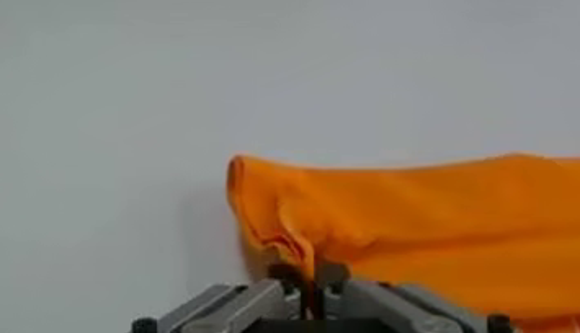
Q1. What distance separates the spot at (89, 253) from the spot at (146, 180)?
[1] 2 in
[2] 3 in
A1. 1

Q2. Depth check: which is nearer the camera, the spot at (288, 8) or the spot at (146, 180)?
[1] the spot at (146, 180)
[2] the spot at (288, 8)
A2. 1

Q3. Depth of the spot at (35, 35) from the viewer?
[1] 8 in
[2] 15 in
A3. 2

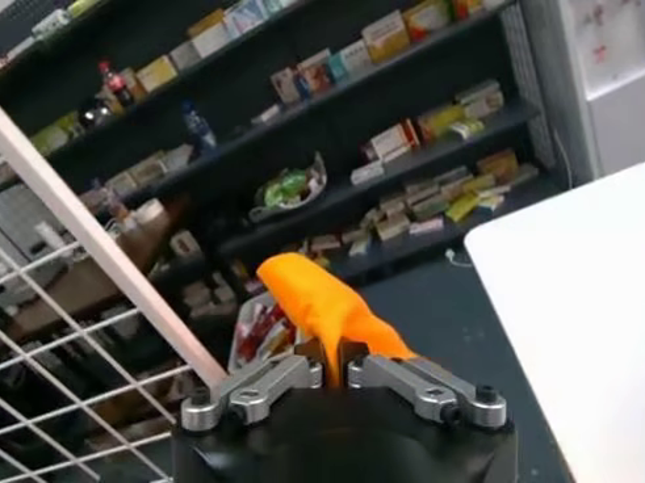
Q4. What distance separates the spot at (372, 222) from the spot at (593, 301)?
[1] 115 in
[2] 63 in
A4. 2

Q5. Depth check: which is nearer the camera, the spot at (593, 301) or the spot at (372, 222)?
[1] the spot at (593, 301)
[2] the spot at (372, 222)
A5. 1

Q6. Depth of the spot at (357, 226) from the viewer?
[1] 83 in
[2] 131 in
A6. 1

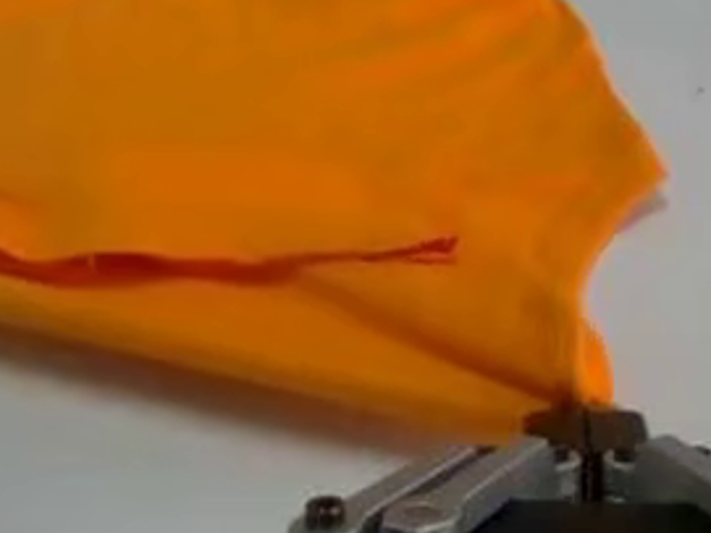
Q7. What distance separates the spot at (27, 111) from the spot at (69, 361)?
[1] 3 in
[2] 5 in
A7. 2

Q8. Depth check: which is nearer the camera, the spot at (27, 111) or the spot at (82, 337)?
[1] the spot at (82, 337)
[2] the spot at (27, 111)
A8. 1

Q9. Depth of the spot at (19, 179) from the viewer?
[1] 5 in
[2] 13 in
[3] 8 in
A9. 2

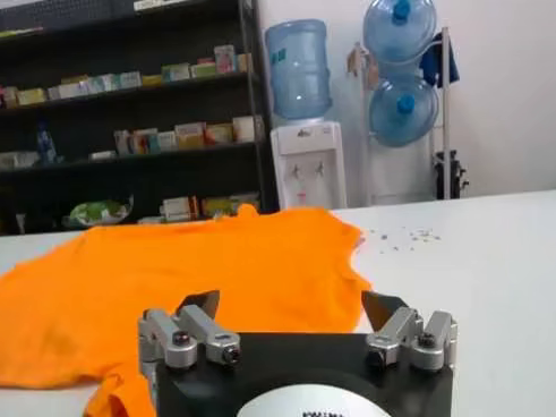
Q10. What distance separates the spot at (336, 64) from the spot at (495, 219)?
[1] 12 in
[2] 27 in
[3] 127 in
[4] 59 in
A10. 4

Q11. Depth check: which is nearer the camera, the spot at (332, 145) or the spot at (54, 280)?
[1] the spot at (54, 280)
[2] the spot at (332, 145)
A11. 1

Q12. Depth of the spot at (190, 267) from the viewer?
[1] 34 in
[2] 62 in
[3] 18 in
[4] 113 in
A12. 3

